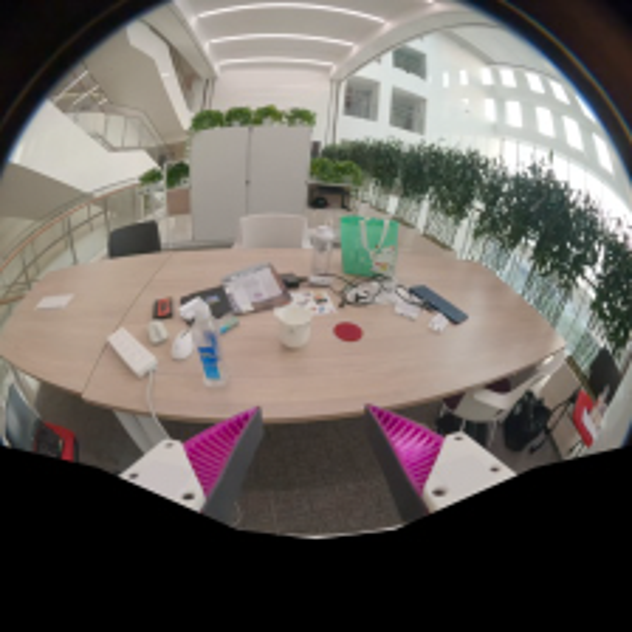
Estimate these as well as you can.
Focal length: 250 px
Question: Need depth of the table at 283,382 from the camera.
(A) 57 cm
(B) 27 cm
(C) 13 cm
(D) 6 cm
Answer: A

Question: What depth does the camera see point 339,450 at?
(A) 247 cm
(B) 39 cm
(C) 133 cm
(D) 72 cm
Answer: C

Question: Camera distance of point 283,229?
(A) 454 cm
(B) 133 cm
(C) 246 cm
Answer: B

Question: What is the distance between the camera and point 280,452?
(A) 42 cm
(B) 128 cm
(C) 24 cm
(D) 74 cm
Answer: B

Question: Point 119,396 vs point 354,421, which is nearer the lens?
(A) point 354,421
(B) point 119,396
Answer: B

